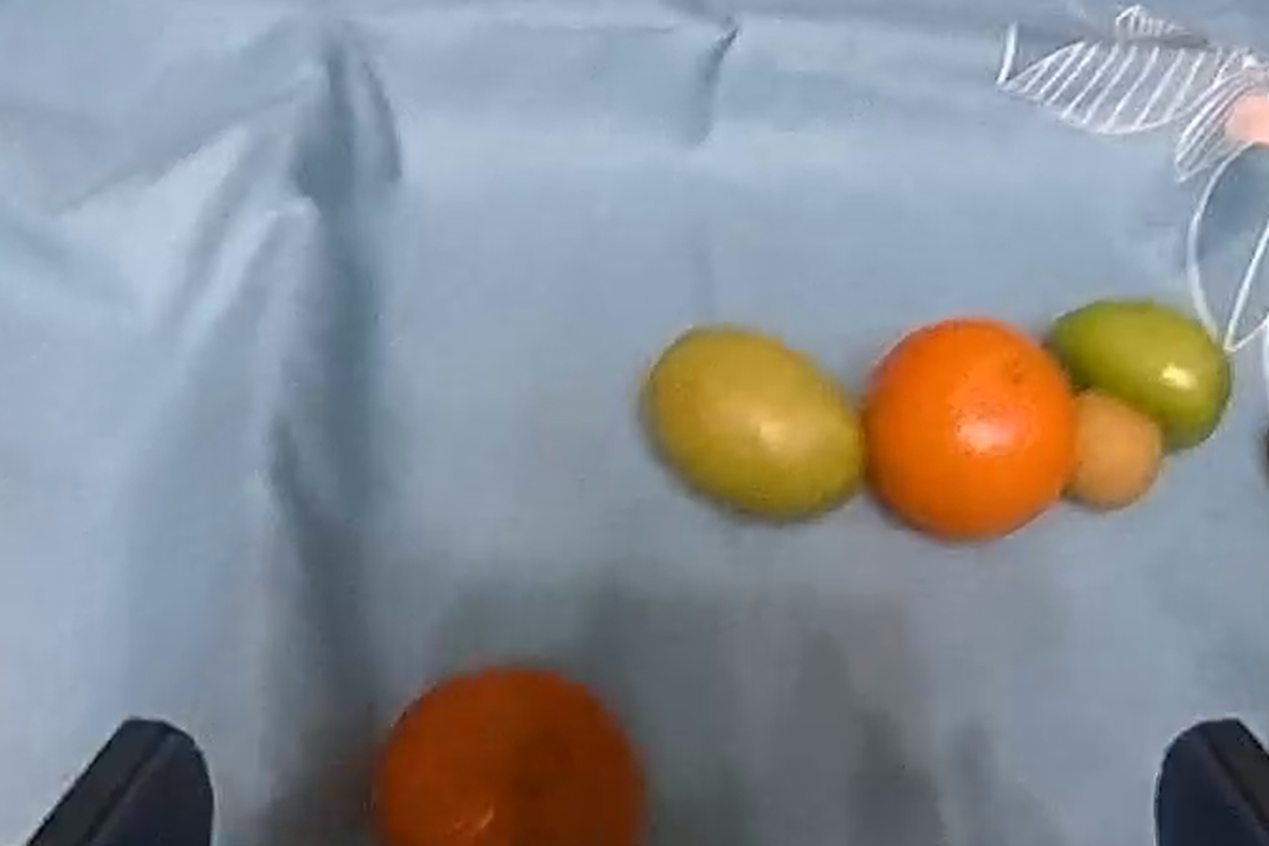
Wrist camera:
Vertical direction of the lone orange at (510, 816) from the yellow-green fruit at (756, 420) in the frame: down
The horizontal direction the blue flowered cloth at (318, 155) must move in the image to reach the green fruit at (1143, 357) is right.
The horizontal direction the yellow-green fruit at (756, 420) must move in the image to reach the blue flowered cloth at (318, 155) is left.
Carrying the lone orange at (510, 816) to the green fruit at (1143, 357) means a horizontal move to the right in the frame.
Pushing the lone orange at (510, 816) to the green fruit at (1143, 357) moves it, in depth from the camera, farther
